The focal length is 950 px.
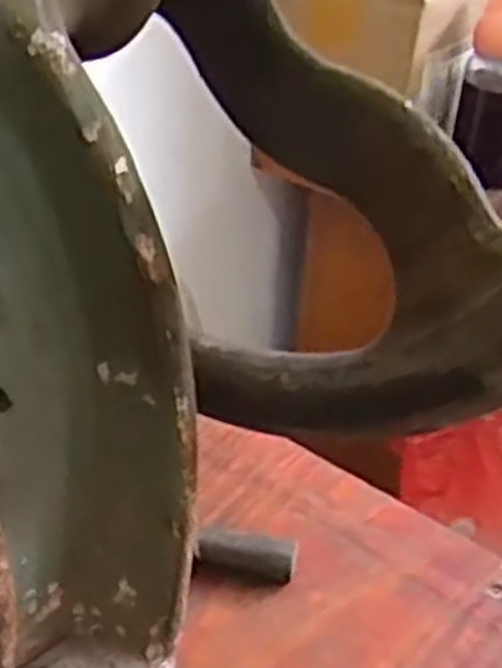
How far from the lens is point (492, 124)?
847 mm

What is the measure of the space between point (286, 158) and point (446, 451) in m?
0.69

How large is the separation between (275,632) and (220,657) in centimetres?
3.2

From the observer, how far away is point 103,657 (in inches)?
16.07

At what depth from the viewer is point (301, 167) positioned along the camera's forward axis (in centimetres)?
34.3

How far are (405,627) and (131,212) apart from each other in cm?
26.5

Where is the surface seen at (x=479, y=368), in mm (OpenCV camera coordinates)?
(73, 12, 312)

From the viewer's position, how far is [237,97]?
34.7 centimetres

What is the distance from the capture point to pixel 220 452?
57.1 cm

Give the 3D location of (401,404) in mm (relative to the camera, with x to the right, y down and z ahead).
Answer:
(53, 25, 339)

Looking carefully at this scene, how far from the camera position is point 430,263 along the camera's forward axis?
0.32 metres

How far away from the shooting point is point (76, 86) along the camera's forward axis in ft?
0.90

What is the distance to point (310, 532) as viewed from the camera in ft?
1.67

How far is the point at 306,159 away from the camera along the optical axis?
341mm

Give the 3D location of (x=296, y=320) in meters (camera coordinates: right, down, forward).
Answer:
(0.051, -0.013, 1.101)

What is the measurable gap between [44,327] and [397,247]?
134 mm

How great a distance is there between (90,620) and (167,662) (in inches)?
1.60
